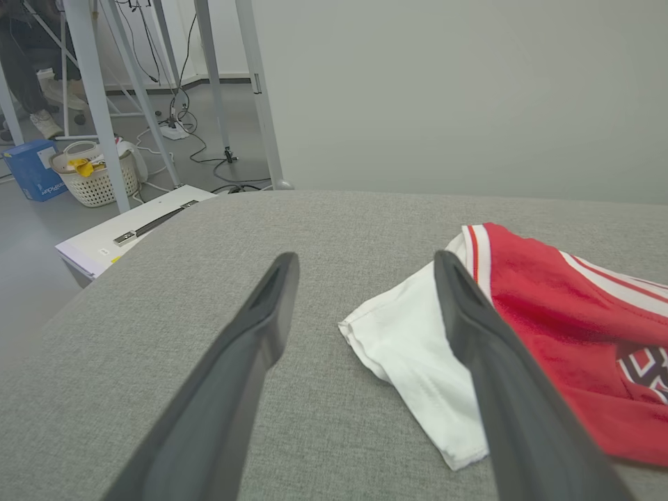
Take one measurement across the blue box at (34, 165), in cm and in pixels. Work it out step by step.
True size ≈ 19.3 cm
Endpoints: (26, 142), (47, 199)
Size in the image = √((47 - 26)² + (199 - 142)²) = 61 px
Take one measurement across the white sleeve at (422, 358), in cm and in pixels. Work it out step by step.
True size ≈ 10.7 cm
Endpoints: (384, 293), (481, 457)
Size in the image = √((481 - 384)² + (457 - 293)²) = 191 px
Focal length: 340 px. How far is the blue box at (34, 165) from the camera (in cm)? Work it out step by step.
Distance from the camera = focal length × true size / size in the image = 340 × 19.3 / 61 = 107.6 cm
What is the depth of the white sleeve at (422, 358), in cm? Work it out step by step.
Distance from the camera = focal length × true size / size in the image = 340 × 10.7 / 191 = 19.0 cm
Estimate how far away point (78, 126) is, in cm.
169.7
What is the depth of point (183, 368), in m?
0.21
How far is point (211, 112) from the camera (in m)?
1.91
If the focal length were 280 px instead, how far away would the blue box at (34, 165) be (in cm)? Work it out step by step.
Distance from the camera = focal length × true size / size in the image = 280 × 19.3 / 61 = 88.6 cm
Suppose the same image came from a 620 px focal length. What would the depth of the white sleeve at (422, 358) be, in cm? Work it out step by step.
Distance from the camera = focal length × true size / size in the image = 620 × 10.7 / 191 = 34.7 cm
